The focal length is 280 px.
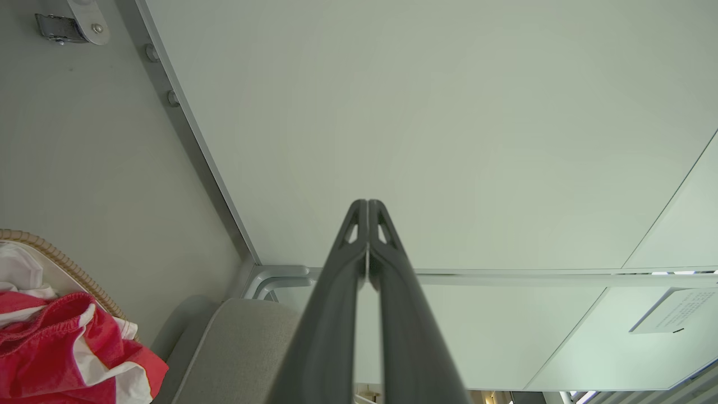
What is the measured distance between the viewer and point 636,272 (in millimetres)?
732

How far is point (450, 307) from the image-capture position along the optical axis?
897mm

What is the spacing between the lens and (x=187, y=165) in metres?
0.682

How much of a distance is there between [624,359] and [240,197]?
1.494 m

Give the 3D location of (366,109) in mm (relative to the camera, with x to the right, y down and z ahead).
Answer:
(14, -171, 563)

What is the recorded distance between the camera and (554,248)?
0.729 meters

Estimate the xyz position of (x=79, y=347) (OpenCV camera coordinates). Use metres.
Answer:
(-0.353, 0.196, 0.317)

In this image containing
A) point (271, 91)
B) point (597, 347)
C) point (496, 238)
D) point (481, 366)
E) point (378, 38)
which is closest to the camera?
point (378, 38)

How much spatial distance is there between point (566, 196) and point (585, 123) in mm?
183

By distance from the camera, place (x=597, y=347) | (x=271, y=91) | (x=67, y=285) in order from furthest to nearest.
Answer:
(x=597, y=347), (x=271, y=91), (x=67, y=285)

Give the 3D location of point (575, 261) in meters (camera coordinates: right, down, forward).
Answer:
(0.614, 0.198, 0.754)

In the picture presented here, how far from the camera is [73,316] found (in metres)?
0.314

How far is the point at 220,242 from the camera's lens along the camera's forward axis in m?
0.803

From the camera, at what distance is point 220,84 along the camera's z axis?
0.554m

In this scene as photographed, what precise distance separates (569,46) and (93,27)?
2.518ft

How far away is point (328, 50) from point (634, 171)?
695mm

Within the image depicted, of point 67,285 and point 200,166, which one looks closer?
point 67,285

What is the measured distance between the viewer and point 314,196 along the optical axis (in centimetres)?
70.5

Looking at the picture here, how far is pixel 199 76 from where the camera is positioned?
548mm

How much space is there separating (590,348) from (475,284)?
580 mm

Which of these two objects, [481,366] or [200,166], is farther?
[481,366]

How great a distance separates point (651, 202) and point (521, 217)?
0.296 metres
